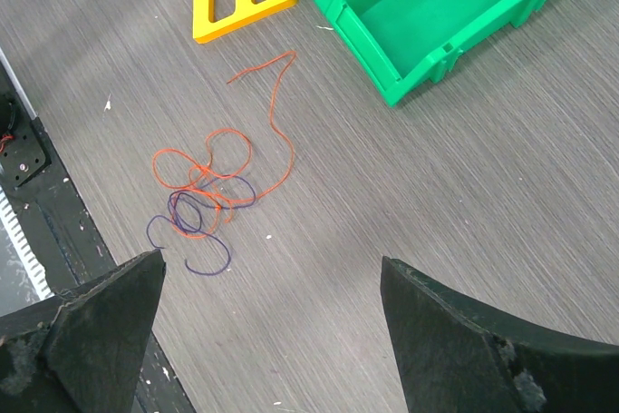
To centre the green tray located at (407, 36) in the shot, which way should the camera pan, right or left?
Right.
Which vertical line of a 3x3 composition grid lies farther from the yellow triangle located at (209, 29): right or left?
Right.
